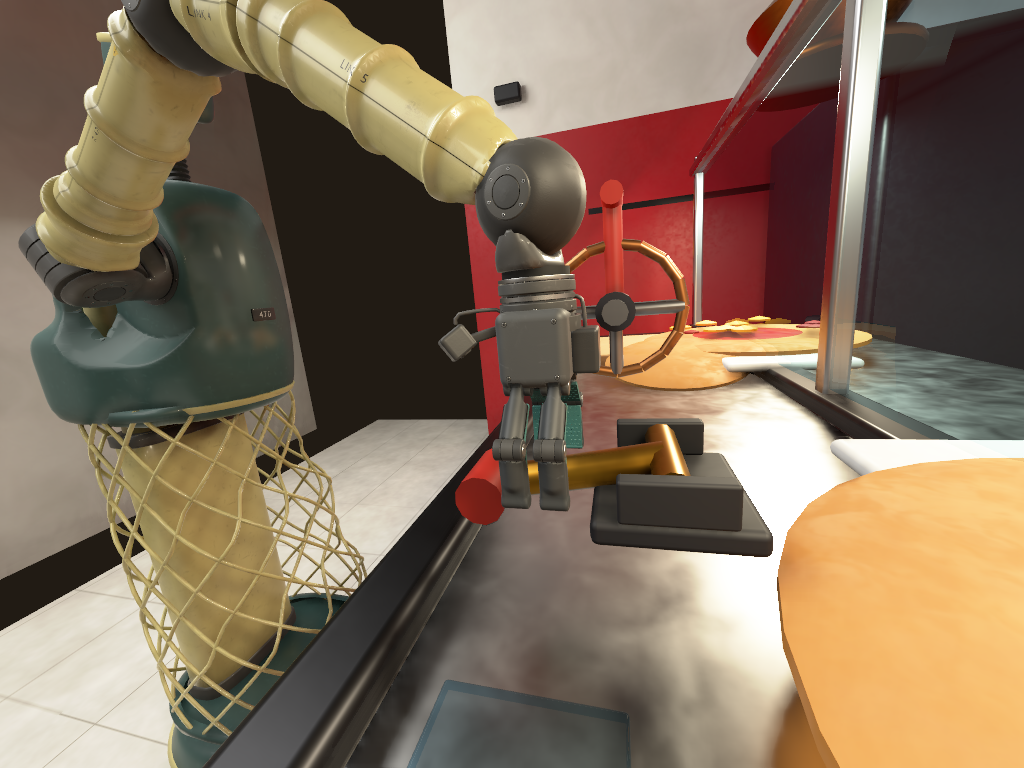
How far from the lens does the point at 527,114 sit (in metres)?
2.71

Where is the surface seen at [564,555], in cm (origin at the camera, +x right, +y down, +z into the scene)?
(5.6, 18.4, 42.6)

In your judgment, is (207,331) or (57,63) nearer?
(207,331)

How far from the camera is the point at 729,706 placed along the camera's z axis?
26.2cm

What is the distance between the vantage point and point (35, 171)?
2.23 meters

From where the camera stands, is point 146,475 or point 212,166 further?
point 212,166

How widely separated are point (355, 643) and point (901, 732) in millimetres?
309

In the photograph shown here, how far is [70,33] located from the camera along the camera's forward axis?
2.40 metres

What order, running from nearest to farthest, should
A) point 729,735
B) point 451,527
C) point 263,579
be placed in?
1. point 729,735
2. point 451,527
3. point 263,579

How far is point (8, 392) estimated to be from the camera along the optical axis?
6.933ft

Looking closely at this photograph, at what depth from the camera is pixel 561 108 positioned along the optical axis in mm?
2653

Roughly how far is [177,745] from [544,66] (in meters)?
3.57

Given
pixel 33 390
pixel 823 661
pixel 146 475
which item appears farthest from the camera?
pixel 33 390

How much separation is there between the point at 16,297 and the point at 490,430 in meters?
2.89

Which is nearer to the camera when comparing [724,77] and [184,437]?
[184,437]

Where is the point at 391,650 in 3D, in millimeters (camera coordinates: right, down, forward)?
(-88, 195, 291)

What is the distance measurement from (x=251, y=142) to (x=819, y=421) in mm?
4632

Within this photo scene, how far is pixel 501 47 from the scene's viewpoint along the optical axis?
2.66 meters

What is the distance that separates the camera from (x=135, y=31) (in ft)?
1.41

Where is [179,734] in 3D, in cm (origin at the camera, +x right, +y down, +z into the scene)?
(-84.0, 88.6, 100.6)

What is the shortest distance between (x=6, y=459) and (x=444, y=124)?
10.609 feet

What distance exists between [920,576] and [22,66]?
400.7 centimetres

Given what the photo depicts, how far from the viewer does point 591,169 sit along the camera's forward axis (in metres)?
2.69
